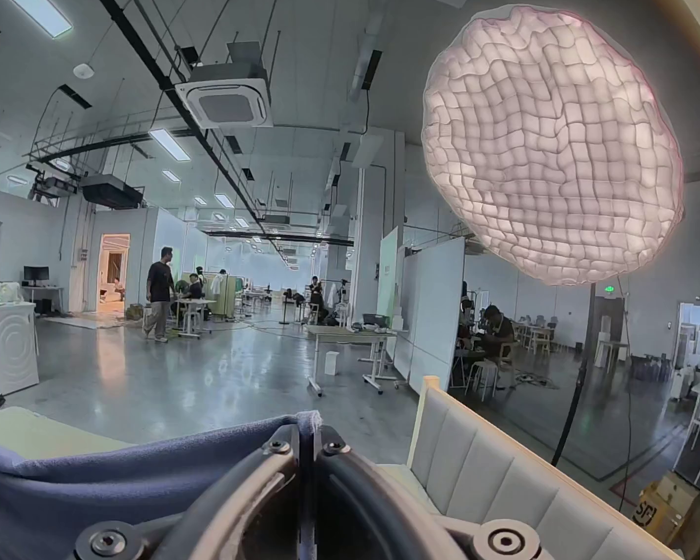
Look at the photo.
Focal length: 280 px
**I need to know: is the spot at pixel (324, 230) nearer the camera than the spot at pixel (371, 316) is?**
No

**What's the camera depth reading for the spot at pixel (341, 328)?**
~3.34 m

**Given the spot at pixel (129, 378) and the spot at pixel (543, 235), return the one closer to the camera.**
The spot at pixel (543, 235)

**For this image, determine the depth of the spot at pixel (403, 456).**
~1.75 m

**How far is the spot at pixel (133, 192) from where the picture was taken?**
~5.34 m

